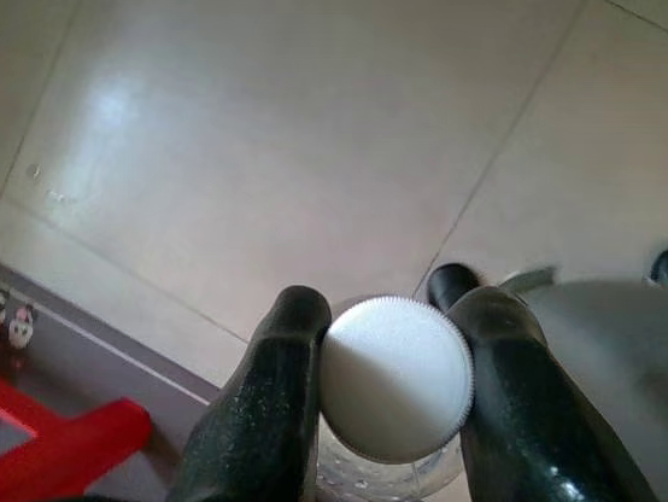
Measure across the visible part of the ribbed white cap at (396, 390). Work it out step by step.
True size ≈ 2.7 cm
Edges: (396, 297), (396, 463)
Apparent size = 463 - 297 = 166 px
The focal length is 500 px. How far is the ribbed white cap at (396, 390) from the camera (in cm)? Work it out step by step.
Distance from the camera = focal length · true size / apparent size = 500 · 2.7 / 166 = 8.1 cm
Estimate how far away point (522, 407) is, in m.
0.07
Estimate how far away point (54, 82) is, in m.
0.65
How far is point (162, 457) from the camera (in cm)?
72.8
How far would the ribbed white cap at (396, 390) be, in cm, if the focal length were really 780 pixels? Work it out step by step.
Distance from the camera = focal length · true size / apparent size = 780 · 2.7 / 166 = 12.7 cm
